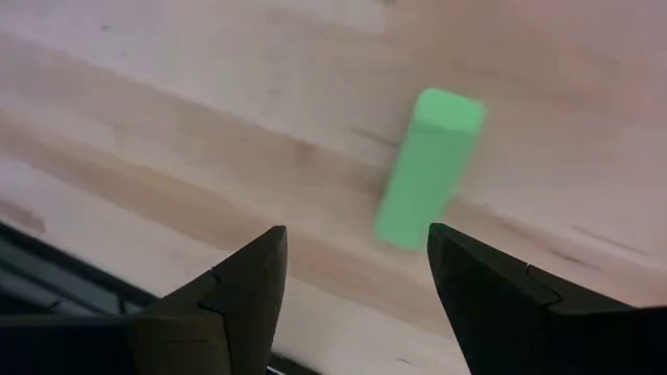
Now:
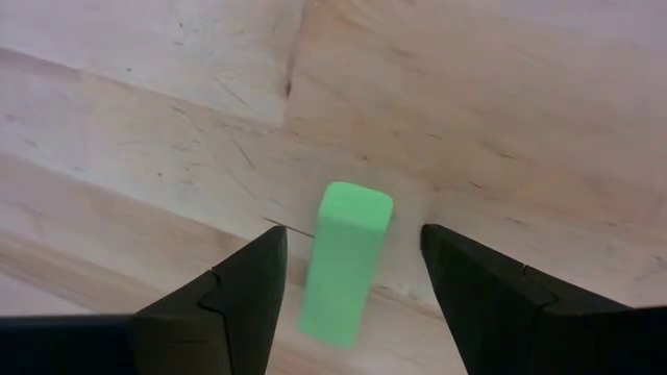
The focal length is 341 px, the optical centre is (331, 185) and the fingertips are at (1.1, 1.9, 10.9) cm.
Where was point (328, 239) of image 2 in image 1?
[414, 150]
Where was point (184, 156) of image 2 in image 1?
[277, 66]
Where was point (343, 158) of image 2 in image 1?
[438, 65]
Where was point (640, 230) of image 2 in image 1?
out of view
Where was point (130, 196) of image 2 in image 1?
[219, 108]
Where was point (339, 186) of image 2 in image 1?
[430, 95]
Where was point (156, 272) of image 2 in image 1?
[234, 186]
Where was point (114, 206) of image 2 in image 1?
[201, 119]
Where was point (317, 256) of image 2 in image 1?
[399, 168]
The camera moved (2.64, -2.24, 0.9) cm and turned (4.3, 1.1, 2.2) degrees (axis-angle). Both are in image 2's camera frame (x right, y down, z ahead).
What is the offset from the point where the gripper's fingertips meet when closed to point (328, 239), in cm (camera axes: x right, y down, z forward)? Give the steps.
In image 1: (414, 150)
Lens distortion: small
Without the rotation = (414, 150) rotated by (-4.3, -1.1, -2.2) degrees = (406, 173)
Disparity in x = 406 - 328 = 78 px
Pixels from centre = 406 - 331 = 75 px
Depth = (focal length * move right - pixels from centre * move ahead) / disparity = (341 * 2.64 - 75 * 0.9) / 78 = (900.24 - 67.5) / 78 = 832.74 / 78 = 10.7 cm
Right of the camera = (x - centre x) * depth / focal length = (328 - 331) * 10.7 / 341 = -0.1 cm
Down from the camera = (y - centre y) * depth / focal length = (239 - 185) * 10.7 / 341 = 1.7 cm
Offset = (right, down, depth) - fingertips = (-0.1, 1.7, 10.7) - (1.1, 1.9, 10.9) = (-1.2, -0.2, -0.2) cm
Would the fingertips close on that exact spot? yes
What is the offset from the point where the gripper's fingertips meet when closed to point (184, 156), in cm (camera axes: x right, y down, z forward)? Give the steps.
In image 1: (277, 66)
Lens distortion: small
Without the rotation = (277, 66) rotated by (-4.3, -1.1, -2.2) degrees = (268, 96)
Disparity in x = 268 - 184 = 84 px
Pixels from centre = 268 - 331 = -63 px
Depth = (focal length * move right - pixels from centre * move ahead) / disparity = (341 * 2.64 - (-63) * 0.9) / 84 = (900.24 - (-56.7)) / 84 = 956.94 / 84 = 11.4 cm
Right of the camera = (x - centre x) * depth / focal length = (184 - 331) * 11.4 / 341 = -4.9 cm
Down from the camera = (y - centre y) * depth / focal length = (156 - 185) * 11.4 / 341 = -1.0 cm
Offset = (right, down, depth) - fingertips = (-4.9, -1.0, 11.4) - (1.1, 1.9, 10.9) = (-6.0, -2.9, 0.5) cm
Would the fingertips close on that exact spot? no
